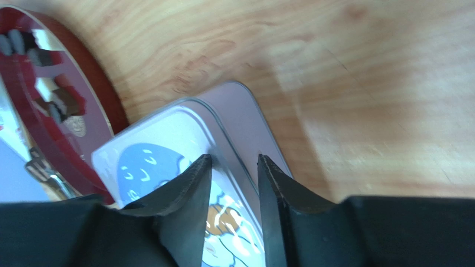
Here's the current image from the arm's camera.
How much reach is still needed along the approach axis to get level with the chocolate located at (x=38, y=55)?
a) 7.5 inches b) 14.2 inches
a)
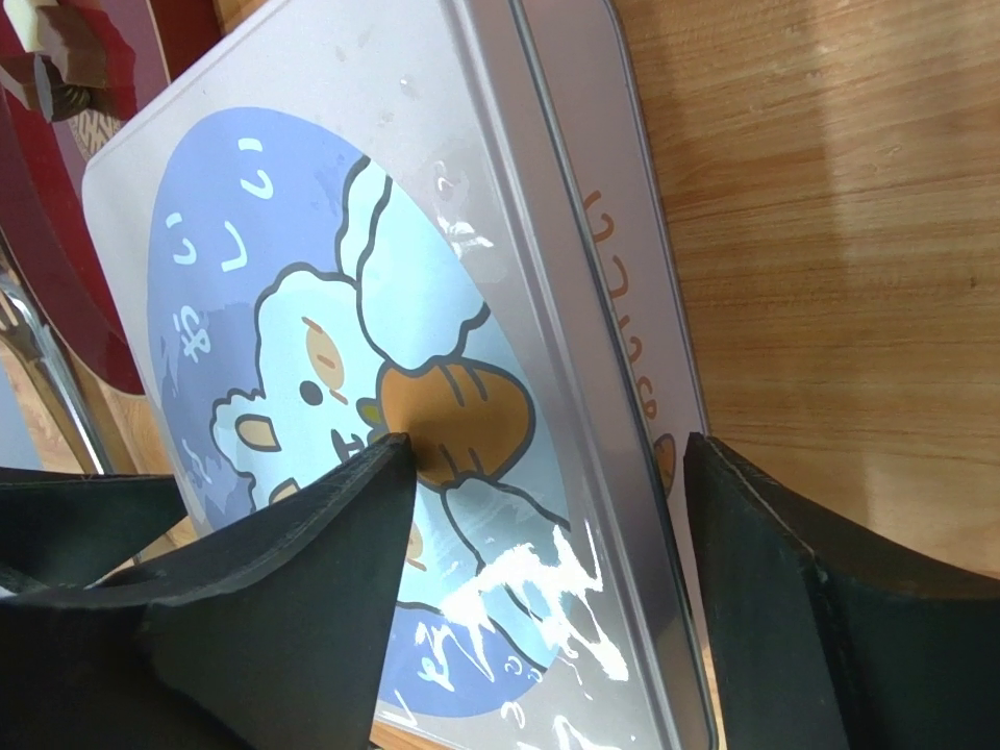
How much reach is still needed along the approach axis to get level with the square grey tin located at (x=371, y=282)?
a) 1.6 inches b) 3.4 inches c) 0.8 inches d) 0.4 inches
c)
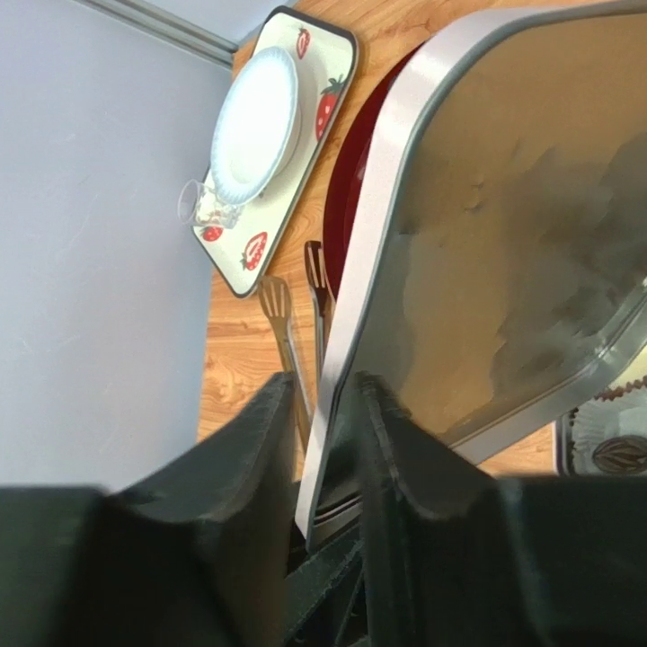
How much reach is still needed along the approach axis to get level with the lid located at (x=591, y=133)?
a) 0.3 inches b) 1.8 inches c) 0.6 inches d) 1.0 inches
b)
